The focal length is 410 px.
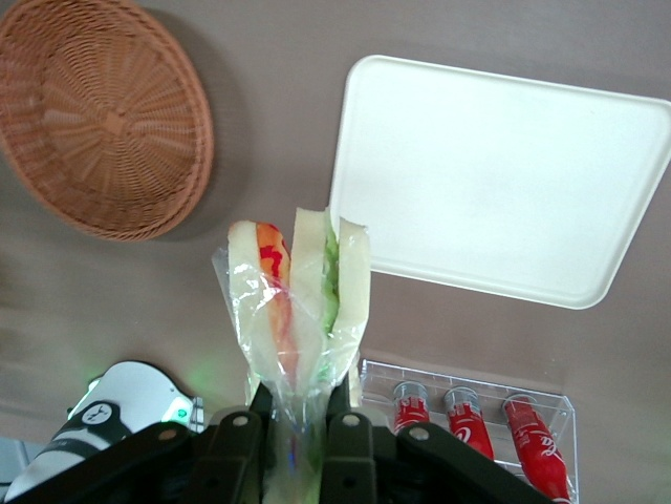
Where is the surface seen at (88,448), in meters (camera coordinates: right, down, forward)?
(-0.337, 0.258, 0.545)

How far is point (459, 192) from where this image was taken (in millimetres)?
516

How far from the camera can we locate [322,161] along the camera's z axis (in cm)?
52.6

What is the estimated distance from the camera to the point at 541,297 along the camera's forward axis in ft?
1.824

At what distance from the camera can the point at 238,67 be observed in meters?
0.495

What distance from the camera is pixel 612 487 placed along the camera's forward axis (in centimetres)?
66.7

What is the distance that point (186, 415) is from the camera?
2.318 ft

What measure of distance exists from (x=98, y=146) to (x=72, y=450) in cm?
40.5

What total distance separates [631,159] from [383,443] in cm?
52.0

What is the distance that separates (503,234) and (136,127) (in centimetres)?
49.6

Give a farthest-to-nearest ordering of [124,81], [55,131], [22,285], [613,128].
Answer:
[22,285] → [55,131] → [124,81] → [613,128]

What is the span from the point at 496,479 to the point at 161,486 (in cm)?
8.3

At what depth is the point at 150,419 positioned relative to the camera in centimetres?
63.2

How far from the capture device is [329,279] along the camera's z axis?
0.510ft

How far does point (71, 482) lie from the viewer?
92mm

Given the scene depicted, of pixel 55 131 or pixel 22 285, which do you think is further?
pixel 22 285

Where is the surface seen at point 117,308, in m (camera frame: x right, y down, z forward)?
(-0.360, 0.083, 0.661)

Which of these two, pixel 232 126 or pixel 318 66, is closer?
pixel 318 66

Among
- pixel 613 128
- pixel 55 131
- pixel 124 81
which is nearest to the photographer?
pixel 613 128

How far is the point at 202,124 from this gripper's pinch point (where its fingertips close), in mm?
396

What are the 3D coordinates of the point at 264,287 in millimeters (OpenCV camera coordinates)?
(-27, 11, 147)

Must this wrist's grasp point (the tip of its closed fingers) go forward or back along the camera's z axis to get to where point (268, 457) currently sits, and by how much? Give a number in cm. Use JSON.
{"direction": "back", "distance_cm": 3.8}

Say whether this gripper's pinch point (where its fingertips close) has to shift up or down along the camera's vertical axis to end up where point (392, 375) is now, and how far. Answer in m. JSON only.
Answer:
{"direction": "down", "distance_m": 0.132}

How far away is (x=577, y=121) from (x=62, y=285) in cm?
77.7

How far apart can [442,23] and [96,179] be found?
19.25 inches

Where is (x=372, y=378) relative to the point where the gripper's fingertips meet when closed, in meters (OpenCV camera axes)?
(0.066, 0.138, 0.478)

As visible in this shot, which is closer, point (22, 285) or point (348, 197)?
point (348, 197)
